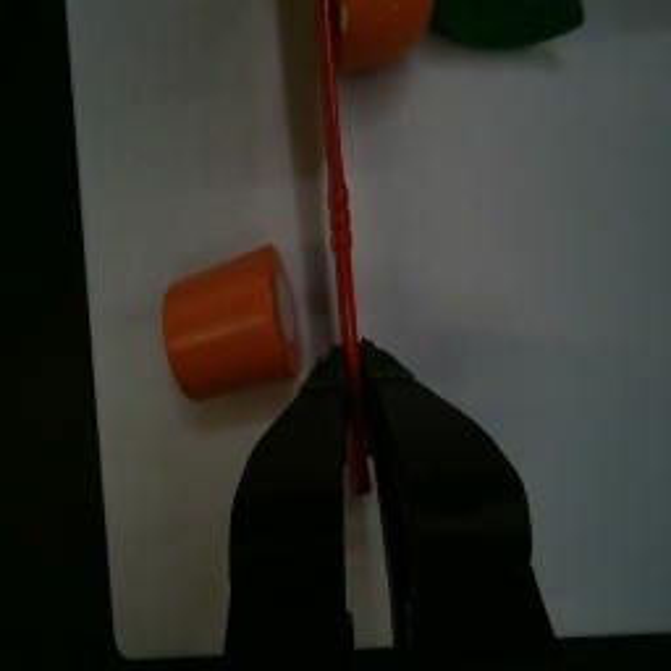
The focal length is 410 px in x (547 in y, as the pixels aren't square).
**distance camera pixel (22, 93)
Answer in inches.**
It's 6.3 in away.

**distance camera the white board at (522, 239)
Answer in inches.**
It's 5.9 in away.

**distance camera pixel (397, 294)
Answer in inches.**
It's 6.1 in away.

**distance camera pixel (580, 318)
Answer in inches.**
It's 5.8 in away.

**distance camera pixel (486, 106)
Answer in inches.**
It's 6.0 in away.

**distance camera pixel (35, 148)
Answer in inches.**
It's 6.3 in away.

